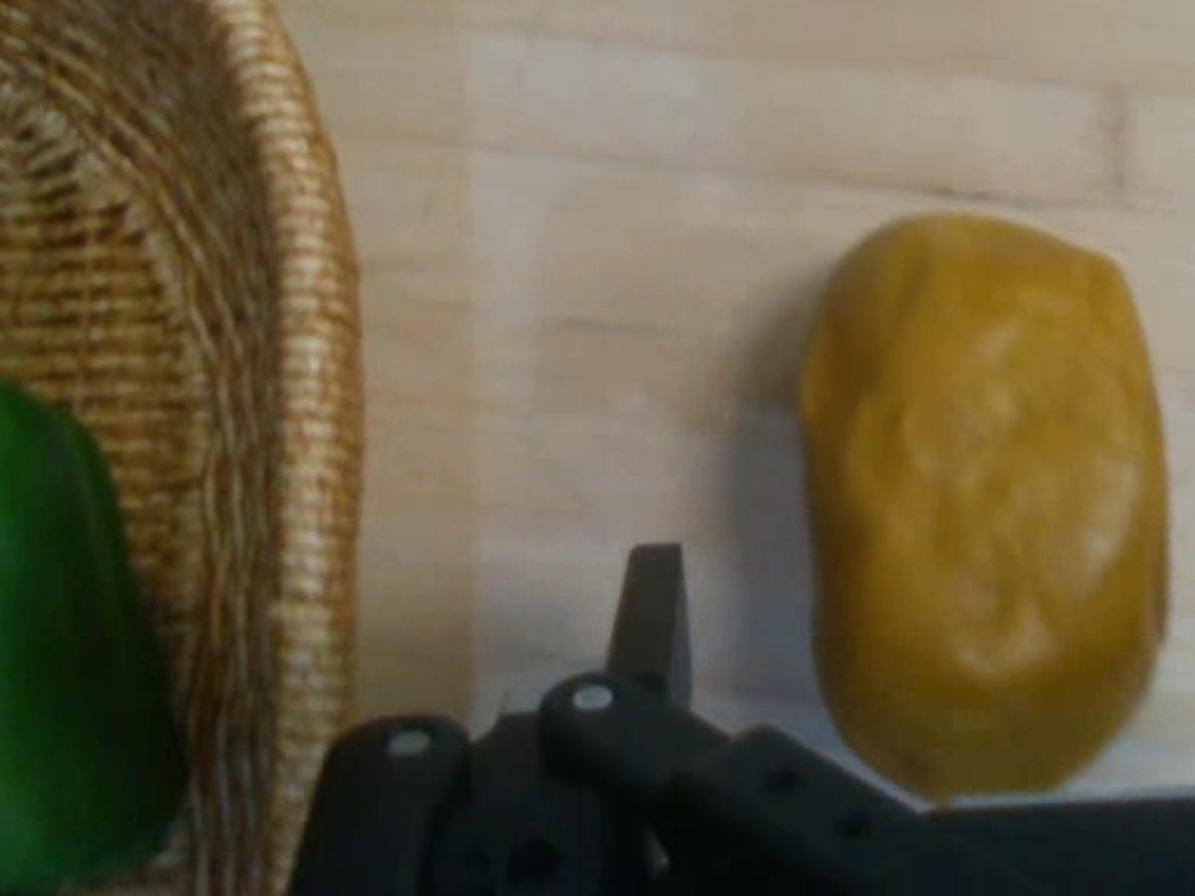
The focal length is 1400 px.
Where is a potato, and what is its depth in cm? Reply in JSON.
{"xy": [989, 477], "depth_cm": 21.2}
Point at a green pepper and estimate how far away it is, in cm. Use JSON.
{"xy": [61, 690], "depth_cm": 19.6}
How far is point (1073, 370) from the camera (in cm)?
21.8
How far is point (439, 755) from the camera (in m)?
0.119
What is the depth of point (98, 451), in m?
0.238
